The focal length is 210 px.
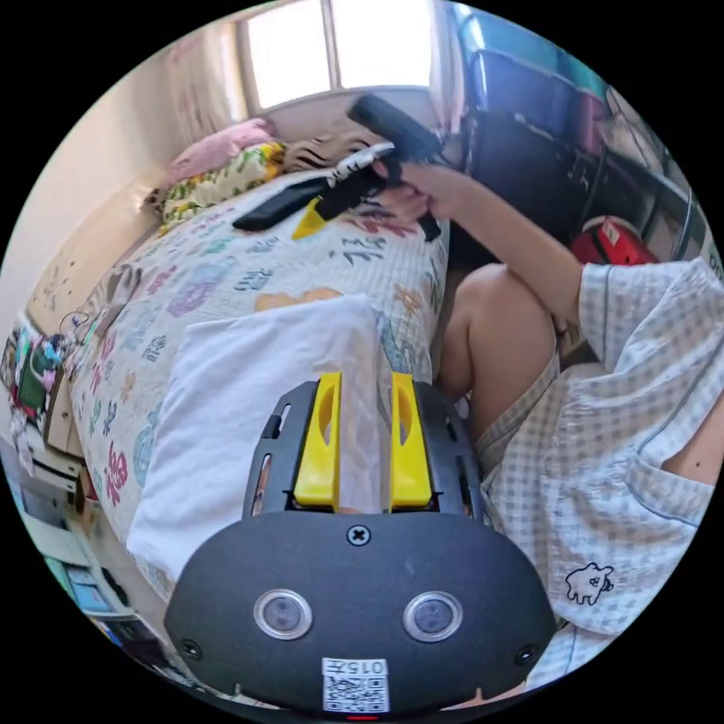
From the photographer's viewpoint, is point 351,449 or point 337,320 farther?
point 337,320

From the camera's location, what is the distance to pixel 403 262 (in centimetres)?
33.0

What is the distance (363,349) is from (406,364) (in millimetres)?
53

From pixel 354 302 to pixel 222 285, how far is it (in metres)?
0.282

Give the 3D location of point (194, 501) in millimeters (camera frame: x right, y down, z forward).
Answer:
(-185, 145, 158)

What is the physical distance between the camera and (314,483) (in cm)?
6.4

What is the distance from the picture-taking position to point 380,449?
0.191m

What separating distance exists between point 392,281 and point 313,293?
0.118 m

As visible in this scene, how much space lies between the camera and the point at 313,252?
353mm

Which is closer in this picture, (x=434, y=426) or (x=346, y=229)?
(x=434, y=426)

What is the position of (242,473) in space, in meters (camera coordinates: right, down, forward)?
(-0.119, 0.103, 0.171)

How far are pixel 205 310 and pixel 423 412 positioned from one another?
0.398m

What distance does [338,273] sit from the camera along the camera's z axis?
0.311 meters

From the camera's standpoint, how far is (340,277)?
306mm

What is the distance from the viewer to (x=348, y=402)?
0.202 meters

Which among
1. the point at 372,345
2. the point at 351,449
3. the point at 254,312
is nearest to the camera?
the point at 351,449

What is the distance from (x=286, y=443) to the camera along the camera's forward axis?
7.7 cm

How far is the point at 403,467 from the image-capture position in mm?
69

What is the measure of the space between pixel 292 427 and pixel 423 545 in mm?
65

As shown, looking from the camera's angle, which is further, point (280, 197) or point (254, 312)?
point (280, 197)

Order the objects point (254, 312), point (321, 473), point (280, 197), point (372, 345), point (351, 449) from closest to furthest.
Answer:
point (321, 473) → point (351, 449) → point (372, 345) → point (254, 312) → point (280, 197)

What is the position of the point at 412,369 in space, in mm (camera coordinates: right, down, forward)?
(55, 1, 241)

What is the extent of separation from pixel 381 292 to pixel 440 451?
0.249 m
